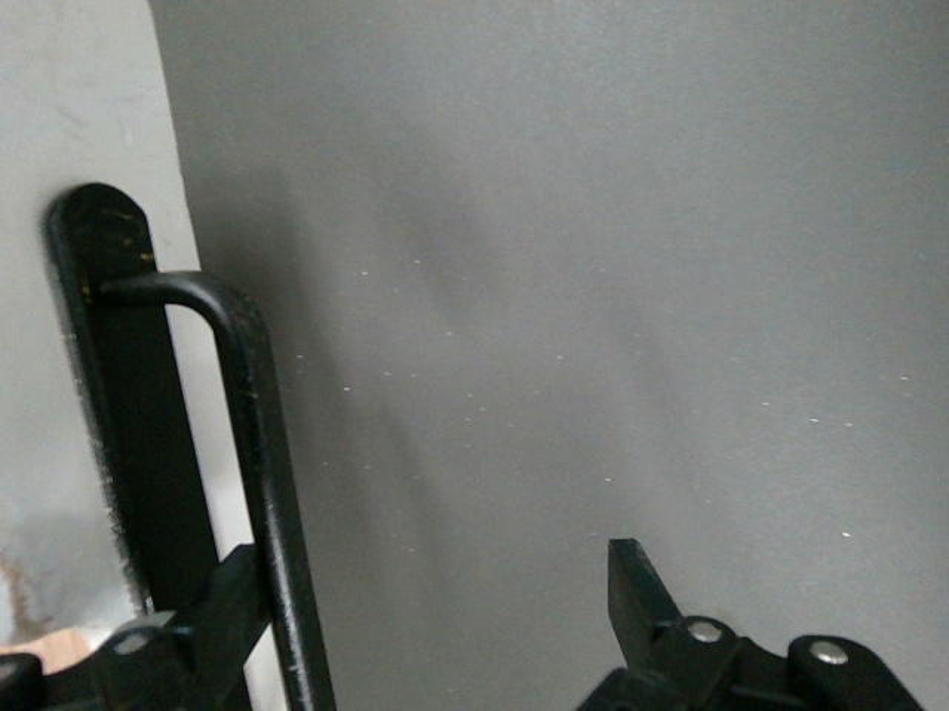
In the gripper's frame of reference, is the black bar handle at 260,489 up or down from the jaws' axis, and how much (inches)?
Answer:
up by 1.4in
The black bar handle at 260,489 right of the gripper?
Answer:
no
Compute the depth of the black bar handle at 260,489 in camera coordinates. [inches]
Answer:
5.2in
